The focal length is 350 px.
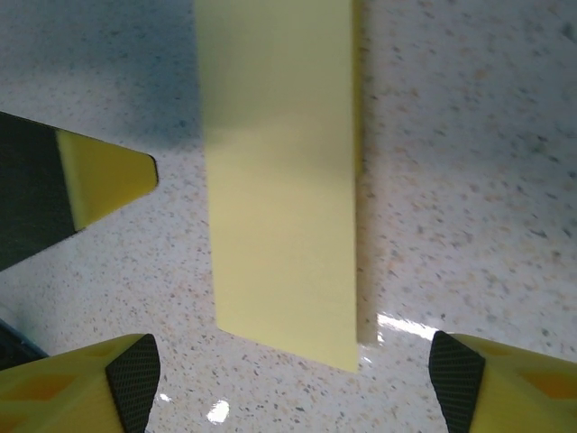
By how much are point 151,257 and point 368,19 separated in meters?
0.21

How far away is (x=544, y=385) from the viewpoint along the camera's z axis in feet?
0.22

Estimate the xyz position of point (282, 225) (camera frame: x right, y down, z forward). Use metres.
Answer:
(-0.004, 0.003, 0.189)

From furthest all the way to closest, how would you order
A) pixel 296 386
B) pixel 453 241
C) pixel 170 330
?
1. pixel 170 330
2. pixel 296 386
3. pixel 453 241

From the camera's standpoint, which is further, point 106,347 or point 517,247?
point 517,247

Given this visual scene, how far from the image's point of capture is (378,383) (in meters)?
0.17

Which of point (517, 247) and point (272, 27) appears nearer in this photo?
point (517, 247)

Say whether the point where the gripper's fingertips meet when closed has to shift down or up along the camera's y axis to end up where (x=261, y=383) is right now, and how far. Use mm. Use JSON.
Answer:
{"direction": "down", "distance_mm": 66}

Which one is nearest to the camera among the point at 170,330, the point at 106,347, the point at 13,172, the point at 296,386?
the point at 106,347

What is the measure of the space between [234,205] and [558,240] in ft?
0.50

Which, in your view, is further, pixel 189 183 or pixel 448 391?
pixel 189 183

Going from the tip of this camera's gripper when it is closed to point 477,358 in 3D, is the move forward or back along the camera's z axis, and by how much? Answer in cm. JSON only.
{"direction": "back", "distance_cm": 2.0}

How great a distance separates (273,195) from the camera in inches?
7.47

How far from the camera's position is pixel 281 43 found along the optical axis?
0.17m

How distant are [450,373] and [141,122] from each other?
0.23 metres

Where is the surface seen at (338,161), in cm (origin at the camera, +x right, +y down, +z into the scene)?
(2.3, -2.7, 16.6)

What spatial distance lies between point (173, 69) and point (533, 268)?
0.21 meters

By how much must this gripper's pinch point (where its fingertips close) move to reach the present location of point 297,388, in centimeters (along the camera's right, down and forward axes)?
(0.3, 6.2, 10.9)

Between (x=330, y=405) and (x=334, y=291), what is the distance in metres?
0.07

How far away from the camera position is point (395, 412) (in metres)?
0.17

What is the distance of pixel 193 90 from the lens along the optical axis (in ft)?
0.69

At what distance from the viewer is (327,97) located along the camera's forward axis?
0.16 meters

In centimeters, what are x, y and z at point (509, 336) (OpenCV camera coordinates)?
(8.7, 4.6, 13.8)

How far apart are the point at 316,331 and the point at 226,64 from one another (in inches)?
6.04

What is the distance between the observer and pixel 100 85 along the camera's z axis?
261 mm

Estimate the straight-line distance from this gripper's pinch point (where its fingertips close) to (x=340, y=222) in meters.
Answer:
0.09

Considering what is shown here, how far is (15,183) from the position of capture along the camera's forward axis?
0.11 meters
